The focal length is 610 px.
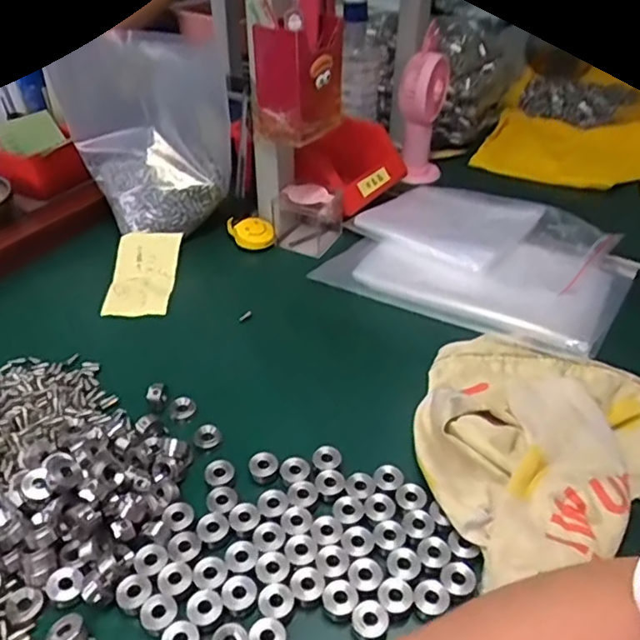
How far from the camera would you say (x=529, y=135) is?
972 mm

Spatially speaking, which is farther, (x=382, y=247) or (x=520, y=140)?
(x=520, y=140)

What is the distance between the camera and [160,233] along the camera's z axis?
622mm

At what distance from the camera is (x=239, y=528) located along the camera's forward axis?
379 mm

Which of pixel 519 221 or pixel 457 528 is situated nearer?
pixel 457 528

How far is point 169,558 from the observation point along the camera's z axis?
1.183ft

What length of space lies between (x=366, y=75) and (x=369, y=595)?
2.171 feet

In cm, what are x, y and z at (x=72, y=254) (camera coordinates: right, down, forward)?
(-28.0, -7.4, 69.2)

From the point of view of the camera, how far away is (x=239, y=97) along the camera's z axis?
60.3 centimetres

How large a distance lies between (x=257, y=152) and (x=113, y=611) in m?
0.453

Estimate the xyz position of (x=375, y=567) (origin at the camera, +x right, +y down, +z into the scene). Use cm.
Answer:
(3.2, 14.4, 35.6)

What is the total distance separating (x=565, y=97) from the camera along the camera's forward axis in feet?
3.812

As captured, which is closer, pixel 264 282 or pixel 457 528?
pixel 457 528

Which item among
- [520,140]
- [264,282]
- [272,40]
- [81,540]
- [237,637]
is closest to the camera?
[237,637]

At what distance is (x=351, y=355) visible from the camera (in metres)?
0.614

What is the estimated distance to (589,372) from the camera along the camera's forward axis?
0.463 metres

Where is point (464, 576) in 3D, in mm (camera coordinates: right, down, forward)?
(83, 146, 349)

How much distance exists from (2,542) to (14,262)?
1.326 ft

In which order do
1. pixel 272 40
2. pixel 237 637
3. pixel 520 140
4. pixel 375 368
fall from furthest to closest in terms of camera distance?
pixel 520 140, pixel 375 368, pixel 272 40, pixel 237 637

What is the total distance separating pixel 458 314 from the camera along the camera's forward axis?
1.772ft

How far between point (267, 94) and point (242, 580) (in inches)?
16.30

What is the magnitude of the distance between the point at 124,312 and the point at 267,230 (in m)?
0.178

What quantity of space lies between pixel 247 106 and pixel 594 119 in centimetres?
74.8
